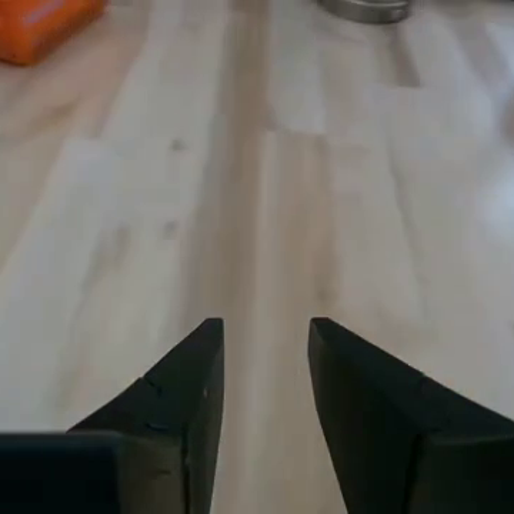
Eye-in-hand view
How far does the arm still need to advance before the fingertips are even with the orange bin at pixel x=12, y=30 (millimeters)? Format: JSON
=> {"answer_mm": 282}
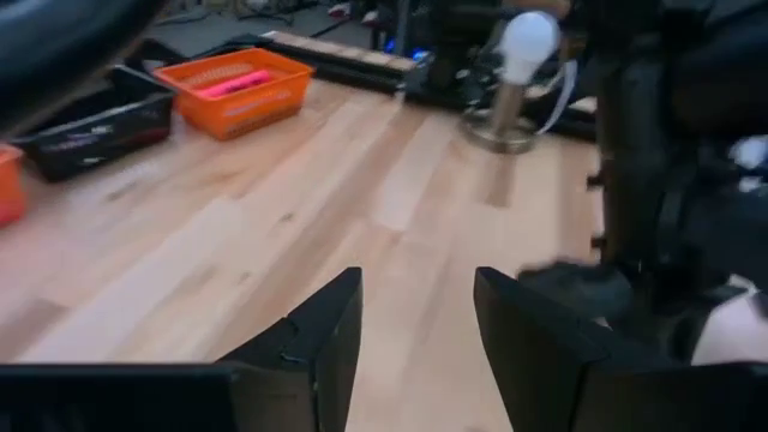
How far does the arm still need to advance before the fingertips are even with the orange bin at pixel x=235, y=113 (millimeters)? Format: JSON
=> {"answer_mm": 350}
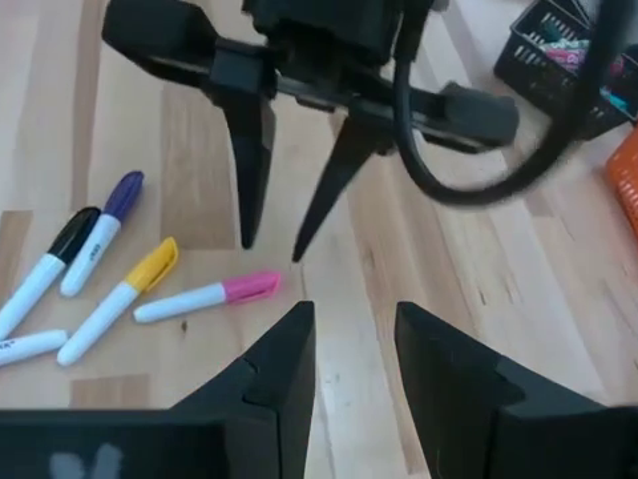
How far does the arm still need to advance before the fingertips are even with the pink-capped marker at pixel x=254, y=286 (millimeters)? Format: JSON
=> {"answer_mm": 141}
